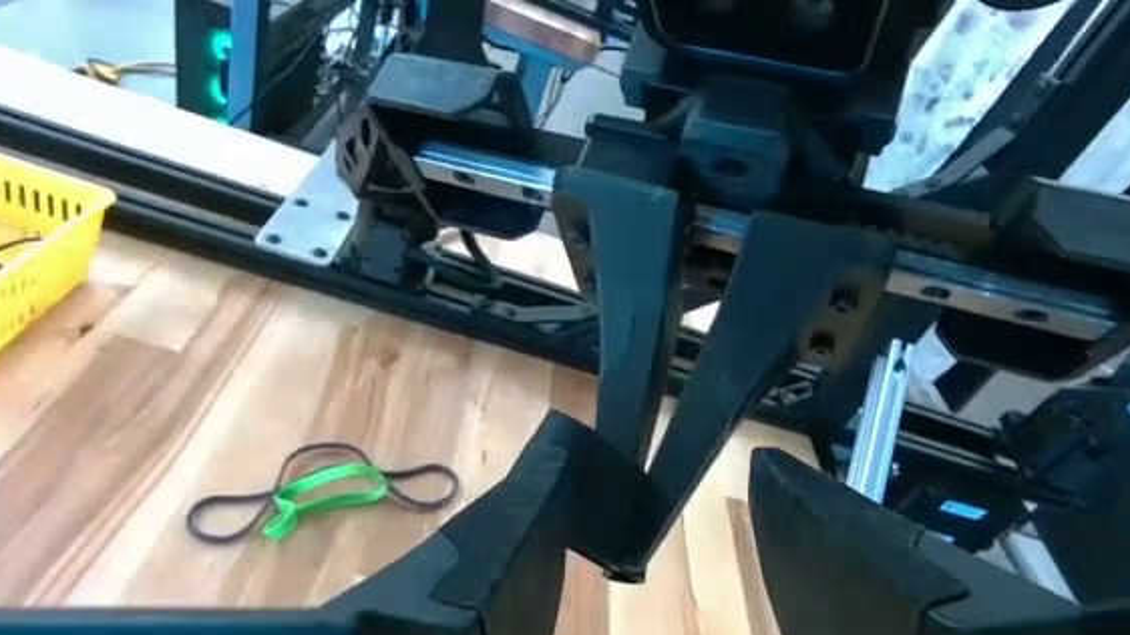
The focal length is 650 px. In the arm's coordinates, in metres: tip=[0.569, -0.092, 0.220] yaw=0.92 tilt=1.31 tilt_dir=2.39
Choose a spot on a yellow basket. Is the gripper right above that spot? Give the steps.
Yellow basket: at (25, 201)
Spot straight below the gripper: below the image
Error right in the image ≈ -0.296 m
Error up in the image ≈ 0.268 m
Image right, in the arm's axes = (cos(yaw), sin(yaw)) = (cos(0.92), sin(0.92)) = (0.606, 0.796)
Image up, in the arm's axes = (-sin(yaw), cos(yaw)) = (-0.796, 0.606)
Move = error right × image right + error up × image up = -0.296 × (0.606, 0.796) + 0.268 × (-0.796, 0.606) = (-0.393, -0.073) m
New position = tip + move = (0.569, -0.092) + (-0.393, -0.073) = (0.176, -0.165) m
Distance to move = √((-0.393)² + (-0.073)²) = 0.400 m
Lined up (within 0.02 m)? 0.400 ≥ 0.02, so no
